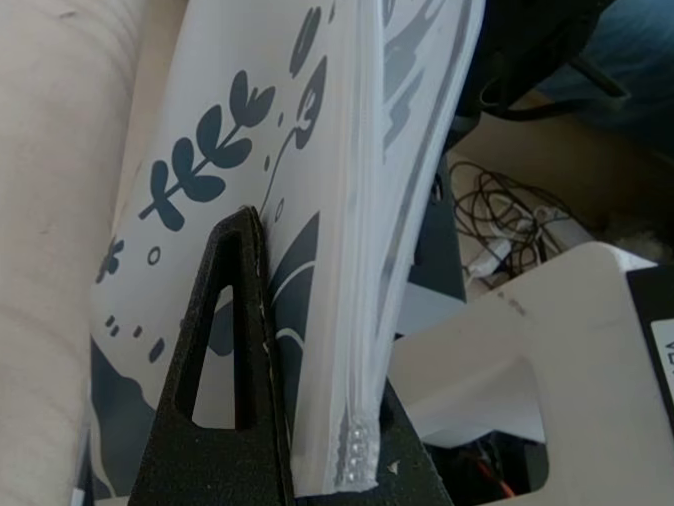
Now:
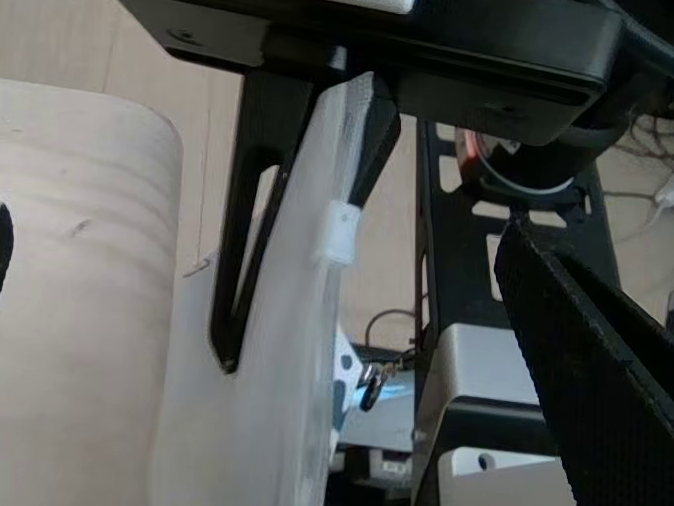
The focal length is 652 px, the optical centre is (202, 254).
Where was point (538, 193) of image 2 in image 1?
hidden
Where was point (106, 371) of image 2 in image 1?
[83, 125]
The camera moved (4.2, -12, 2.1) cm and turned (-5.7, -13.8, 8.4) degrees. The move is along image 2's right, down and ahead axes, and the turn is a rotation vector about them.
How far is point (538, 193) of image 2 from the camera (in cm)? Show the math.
Match in image 1: hidden, so can't triangulate
Depth ≈ 50.2 cm
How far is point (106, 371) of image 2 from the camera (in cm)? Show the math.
Match in image 1: (83, 125)
Lens distortion: small
With the camera's turn undone = (83, 125) rotated by (5.7, 13.8, -8.4) degrees = (218, 67)
Parallax in y = 67 − 371 = -304 px
Pixels from centre = 67 − 254 = -187 px
Depth = (focal length × move down − pixels from centre × move ahead) / parallax = (652 × (-12) − (-187) × 2.1) / (-304) = (-7824 − (-392.7)) / (-304) = -7431.3 / (-304) = 24.4 cm
